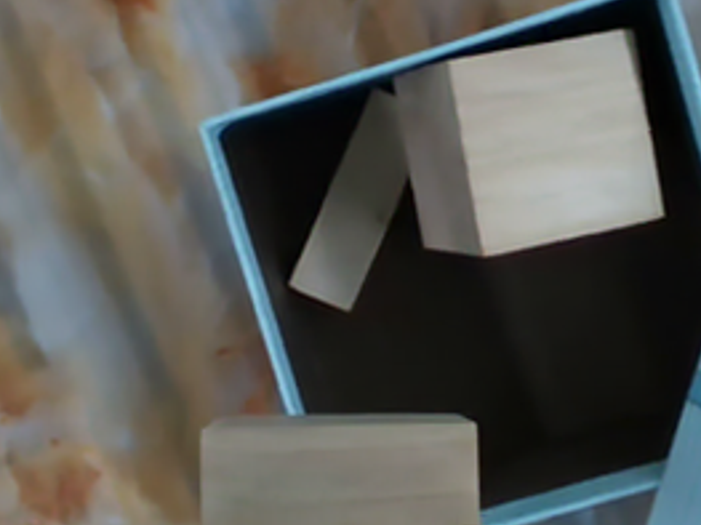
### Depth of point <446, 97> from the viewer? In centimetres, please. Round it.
That's 36 centimetres.

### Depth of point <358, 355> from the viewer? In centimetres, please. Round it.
That's 43 centimetres.

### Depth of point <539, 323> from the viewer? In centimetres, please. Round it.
That's 43 centimetres.

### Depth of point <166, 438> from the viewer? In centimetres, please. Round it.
That's 44 centimetres.

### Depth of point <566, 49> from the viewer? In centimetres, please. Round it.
That's 36 centimetres.

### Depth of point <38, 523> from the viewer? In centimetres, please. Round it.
That's 45 centimetres.

